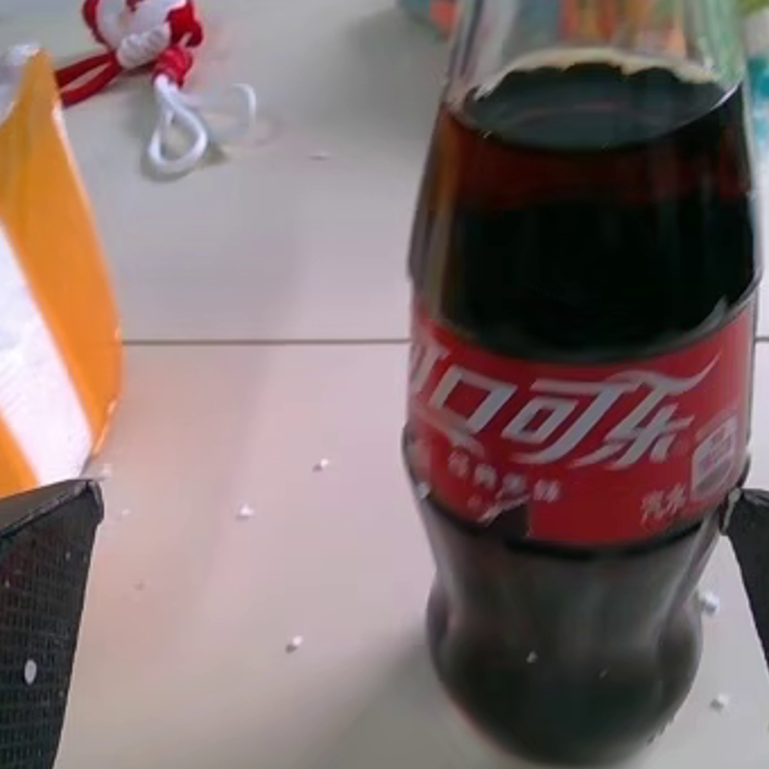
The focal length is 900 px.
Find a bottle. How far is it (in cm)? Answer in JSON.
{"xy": [584, 238], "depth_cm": 11.3}
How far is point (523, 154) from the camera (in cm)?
11.3
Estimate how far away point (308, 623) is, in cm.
22.2
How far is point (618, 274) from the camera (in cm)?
11.4
